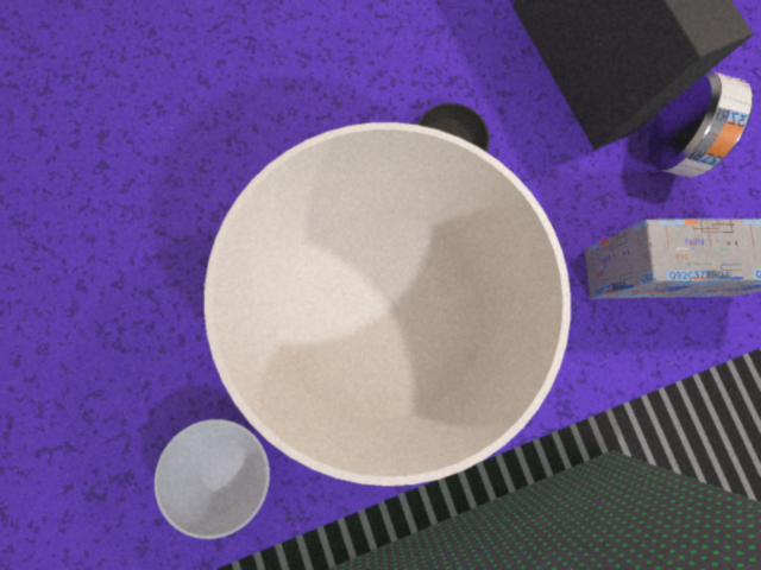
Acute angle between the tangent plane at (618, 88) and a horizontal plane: 90 deg
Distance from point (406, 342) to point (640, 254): 20 centimeters
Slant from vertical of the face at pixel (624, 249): 0 deg
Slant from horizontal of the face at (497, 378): 79 deg
